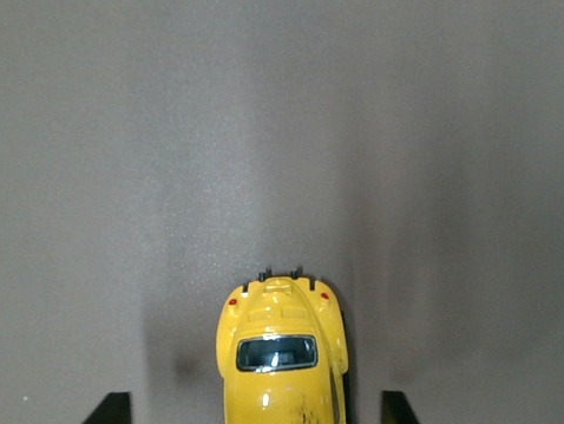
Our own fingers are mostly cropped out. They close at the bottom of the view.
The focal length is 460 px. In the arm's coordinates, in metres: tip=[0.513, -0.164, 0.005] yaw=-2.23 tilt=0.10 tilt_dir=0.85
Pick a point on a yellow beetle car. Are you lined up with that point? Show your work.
Yellow beetle car: at (284, 416)
Spot straight below the gripper: (256, 403)
Error right in the image ≈ 0.011 m
Error up in the image ≈ 0.005 m (as if seen from straight overhead; perspective puts the point's pixel below the landing spot)
Image right, in the arm's axes = (cos(yaw), sin(yaw)) = (cos(-2.23), sin(-2.23)) = (-0.612, -0.790)
Image up, in the arm's axes = (-sin(yaw), cos(yaw)) = (0.790, -0.612)
Move = error right × image right + error up × image up = 0.011 × (-0.612, -0.790) + 0.005 × (0.790, -0.612) = (-0.003, -0.012) m
Goal = tip + move = (0.513, -0.164) + (-0.003, -0.012) = (0.510, -0.176) m
Distance to move = √((-0.003)² + (-0.012)²) = 0.012 m
Lined up (within 0.02 m)? 0.012 < 0.02, so yes
